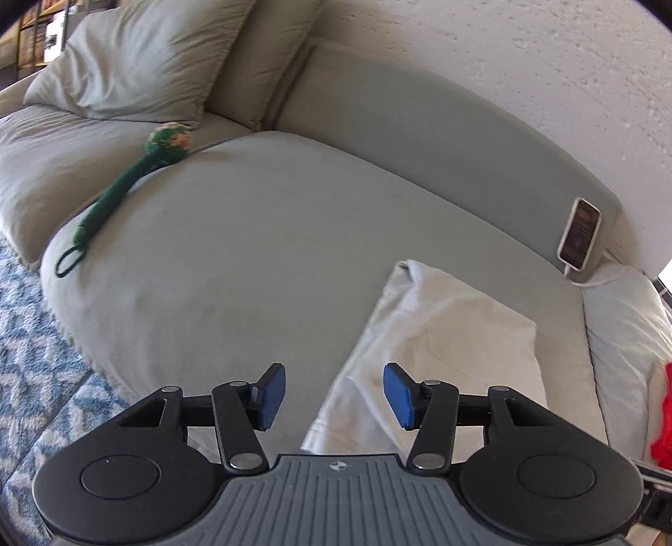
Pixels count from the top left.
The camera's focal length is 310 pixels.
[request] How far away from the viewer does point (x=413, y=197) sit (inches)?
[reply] 21.7 in.
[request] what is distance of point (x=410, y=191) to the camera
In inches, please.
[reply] 22.3 in.
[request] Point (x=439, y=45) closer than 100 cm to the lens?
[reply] Yep.
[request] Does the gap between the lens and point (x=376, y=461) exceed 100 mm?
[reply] Nope.
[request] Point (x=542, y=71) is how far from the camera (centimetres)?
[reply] 48.8 cm.
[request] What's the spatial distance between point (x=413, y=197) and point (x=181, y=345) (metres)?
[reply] 0.476 m.
